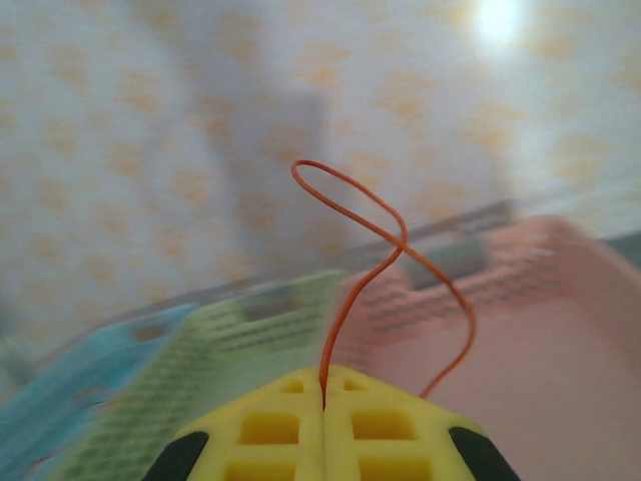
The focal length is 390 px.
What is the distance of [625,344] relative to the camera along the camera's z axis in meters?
0.267

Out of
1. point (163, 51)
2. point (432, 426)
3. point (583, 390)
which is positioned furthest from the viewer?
point (163, 51)

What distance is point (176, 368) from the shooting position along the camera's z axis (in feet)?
1.406

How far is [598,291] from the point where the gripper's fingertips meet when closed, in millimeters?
281

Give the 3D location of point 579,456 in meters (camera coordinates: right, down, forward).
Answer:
(0.152, 0.131, 0.232)

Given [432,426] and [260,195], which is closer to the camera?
[432,426]

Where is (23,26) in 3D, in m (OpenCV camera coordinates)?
(-0.357, -0.250, 0.461)

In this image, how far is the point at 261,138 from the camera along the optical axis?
456 millimetres

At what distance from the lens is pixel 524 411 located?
272 mm

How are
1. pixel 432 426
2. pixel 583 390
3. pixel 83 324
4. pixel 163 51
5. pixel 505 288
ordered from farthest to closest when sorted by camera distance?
pixel 83 324 → pixel 163 51 → pixel 505 288 → pixel 583 390 → pixel 432 426

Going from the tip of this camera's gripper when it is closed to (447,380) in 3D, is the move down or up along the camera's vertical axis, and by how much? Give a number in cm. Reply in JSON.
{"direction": "down", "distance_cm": 8.5}

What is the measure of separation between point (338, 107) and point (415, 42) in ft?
0.326

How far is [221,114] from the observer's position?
454 millimetres

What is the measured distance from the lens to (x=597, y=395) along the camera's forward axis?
26.1 centimetres

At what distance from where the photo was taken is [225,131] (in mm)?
461

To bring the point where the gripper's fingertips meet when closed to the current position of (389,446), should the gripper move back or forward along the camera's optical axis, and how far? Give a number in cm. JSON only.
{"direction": "back", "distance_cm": 3.3}

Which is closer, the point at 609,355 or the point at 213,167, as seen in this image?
the point at 609,355

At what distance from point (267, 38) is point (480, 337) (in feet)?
1.202

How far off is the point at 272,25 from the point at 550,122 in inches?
11.74

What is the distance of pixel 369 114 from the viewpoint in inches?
16.53

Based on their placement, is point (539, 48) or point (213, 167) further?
point (213, 167)

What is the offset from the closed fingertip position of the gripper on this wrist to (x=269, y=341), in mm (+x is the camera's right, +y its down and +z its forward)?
(-65, 88, 372)

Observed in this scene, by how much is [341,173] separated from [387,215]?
7.3 centimetres

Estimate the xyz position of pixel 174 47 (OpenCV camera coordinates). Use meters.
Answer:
(-0.168, -0.212, 0.434)

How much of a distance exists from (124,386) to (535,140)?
0.473m

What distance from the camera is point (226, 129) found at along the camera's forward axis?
0.460m

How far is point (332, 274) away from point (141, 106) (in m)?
0.308
